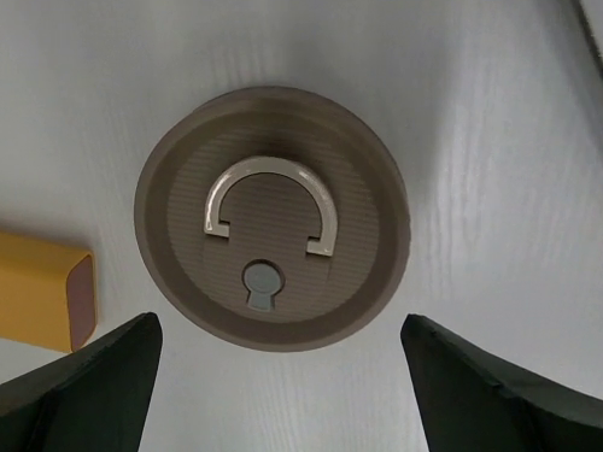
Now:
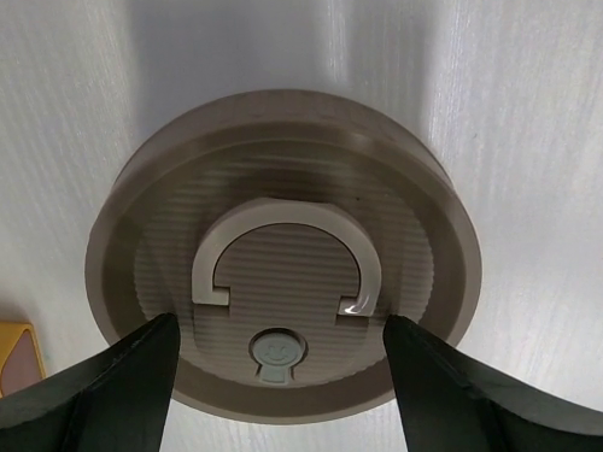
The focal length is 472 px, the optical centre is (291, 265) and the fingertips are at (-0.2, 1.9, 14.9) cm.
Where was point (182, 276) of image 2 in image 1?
[199, 212]
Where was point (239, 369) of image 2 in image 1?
[233, 294]
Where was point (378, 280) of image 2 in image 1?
[335, 225]
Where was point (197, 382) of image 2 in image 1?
[201, 303]
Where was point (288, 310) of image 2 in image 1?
[271, 244]
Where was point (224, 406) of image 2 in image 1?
[221, 328]
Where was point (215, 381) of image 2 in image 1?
[216, 305]
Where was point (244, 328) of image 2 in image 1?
[238, 257]
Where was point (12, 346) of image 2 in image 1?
[77, 262]
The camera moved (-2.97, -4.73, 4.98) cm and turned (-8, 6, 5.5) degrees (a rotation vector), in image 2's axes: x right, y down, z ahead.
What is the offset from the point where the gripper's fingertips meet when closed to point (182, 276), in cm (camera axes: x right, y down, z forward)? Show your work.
Match in image 1: (199, 212)
Lens distortion: small
Without the rotation = (199, 212) rotated by (8, -6, -5.5) degrees = (135, 153)
Parallax in y = 153 − 276 = -123 px
Pixels from centre = 153 − 265 = -112 px
Depth = (focal length × move down − pixels from centre × move ahead) / parallax = (472 × (-4.73) − (-112) × 4.98) / (-123) = (-2232.56 − (-557.76)) / (-123) = -1674.8 / (-123) = 13.6 cm
Right of the camera = (x − centre x) × depth / focal length = (182 − 291) × 13.6 / 472 = -3.1 cm
Down from the camera = (y − centre y) × depth / focal length = (276 − 265) × 13.6 / 472 = 0.3 cm
Offset = (right, down, depth) − fingertips = (-3.1, 0.3, 13.6) − (-0.2, 1.9, 14.9) = (-2.9, -1.6, -1.3) cm
Between the fingers? no
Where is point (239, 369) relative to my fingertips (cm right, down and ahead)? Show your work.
Match in image 1: (233, 294)
Lens distortion: small
Without the rotation = (233, 294) rotated by (8, -6, -5.5) degrees = (182, 236)
Parallax in y = 236 − 369 = -133 px
Pixels from centre = 236 − 265 = -29 px
Depth = (focal length × move down − pixels from centre × move ahead) / parallax = (472 × (-4.73) − (-29) × 4.98) / (-133) = (-2232.56 − (-144.42)) / (-133) = -2088.14 / (-133) = 15.7 cm
Right of the camera = (x − centre x) × depth / focal length = (239 − 291) × 15.7 / 472 = -1.7 cm
Down from the camera = (y − centre y) × depth / focal length = (369 − 265) × 15.7 / 472 = 3.5 cm
Offset = (right, down, depth) − fingertips = (-1.7, 3.5, 15.7) − (-0.2, 1.9, 14.9) = (-1.5, 1.6, 0.8) cm
Between the fingers? maybe
